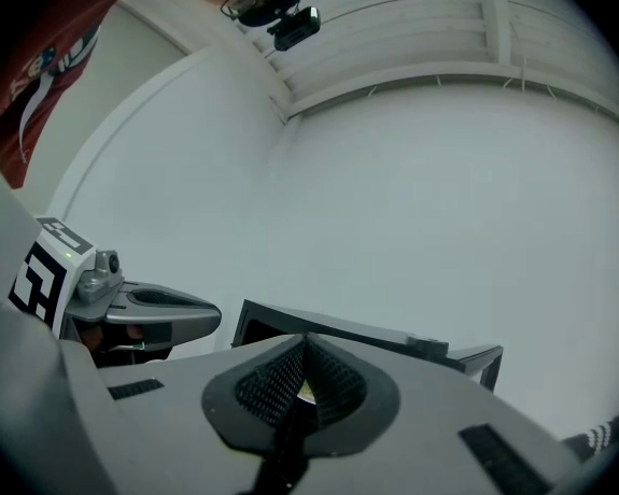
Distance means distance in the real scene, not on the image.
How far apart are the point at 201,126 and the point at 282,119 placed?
0.889m

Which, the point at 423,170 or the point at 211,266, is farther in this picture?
the point at 211,266

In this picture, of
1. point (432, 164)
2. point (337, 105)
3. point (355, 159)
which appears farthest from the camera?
point (337, 105)

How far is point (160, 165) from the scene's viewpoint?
2.143ft

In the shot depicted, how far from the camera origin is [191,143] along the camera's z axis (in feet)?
2.543

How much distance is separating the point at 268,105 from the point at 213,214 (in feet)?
3.997

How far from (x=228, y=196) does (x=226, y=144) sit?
389 mm

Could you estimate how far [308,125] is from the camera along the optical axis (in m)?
1.311

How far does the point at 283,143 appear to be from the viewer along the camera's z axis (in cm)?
131.3

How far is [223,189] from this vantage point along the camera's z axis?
0.989 meters

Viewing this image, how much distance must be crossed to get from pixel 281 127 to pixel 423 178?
141.8 centimetres

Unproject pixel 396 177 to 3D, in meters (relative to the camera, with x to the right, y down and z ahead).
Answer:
(0.429, -0.346, 0.715)

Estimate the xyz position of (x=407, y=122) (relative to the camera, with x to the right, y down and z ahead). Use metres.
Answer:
(0.619, -0.785, 0.789)

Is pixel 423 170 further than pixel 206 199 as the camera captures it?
No

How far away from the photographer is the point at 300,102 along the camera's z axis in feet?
4.145

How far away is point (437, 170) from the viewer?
61.2 cm

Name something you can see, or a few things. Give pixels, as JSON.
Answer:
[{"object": "door", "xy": [483, 362]}]

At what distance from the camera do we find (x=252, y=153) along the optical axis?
1.159 m
